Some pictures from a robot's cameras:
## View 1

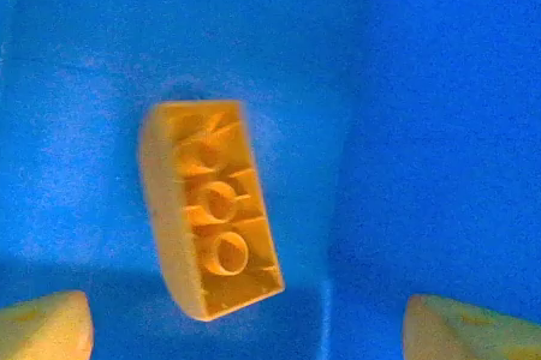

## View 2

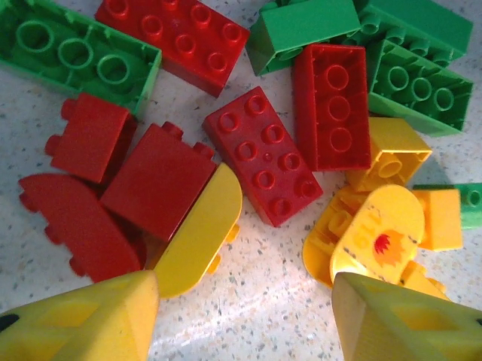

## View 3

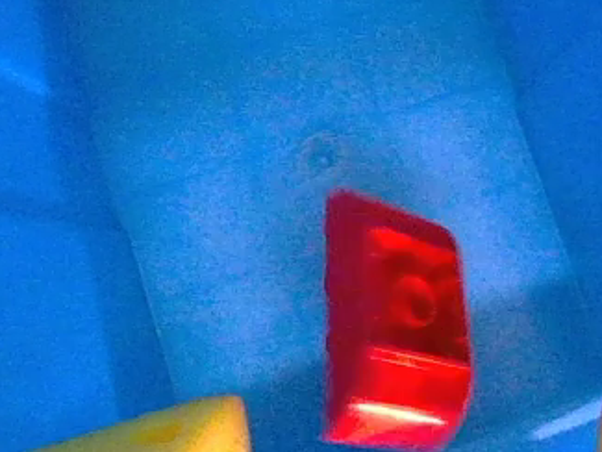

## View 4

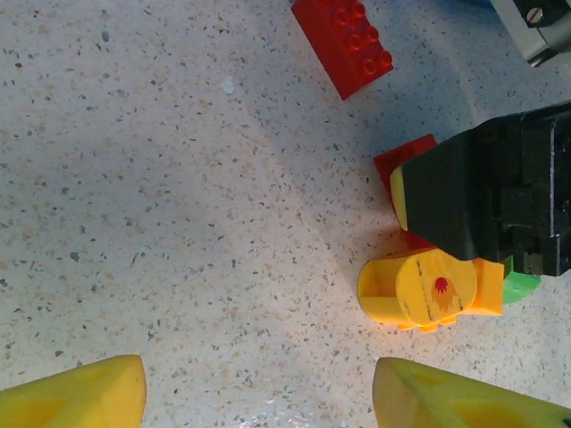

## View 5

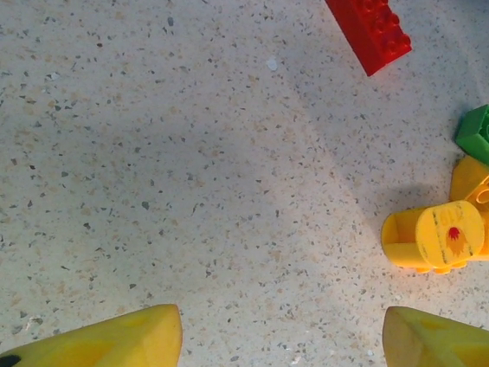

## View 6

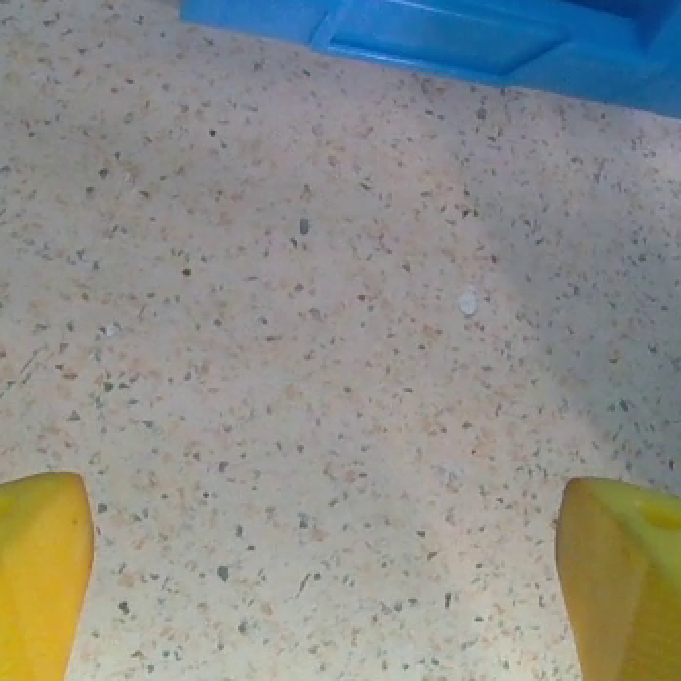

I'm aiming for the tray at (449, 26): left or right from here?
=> right
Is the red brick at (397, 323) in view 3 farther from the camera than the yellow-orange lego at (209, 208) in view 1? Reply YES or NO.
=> YES
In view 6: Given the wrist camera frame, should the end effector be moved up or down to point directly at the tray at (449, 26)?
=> up
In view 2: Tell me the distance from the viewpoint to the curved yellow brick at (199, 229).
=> 5 inches
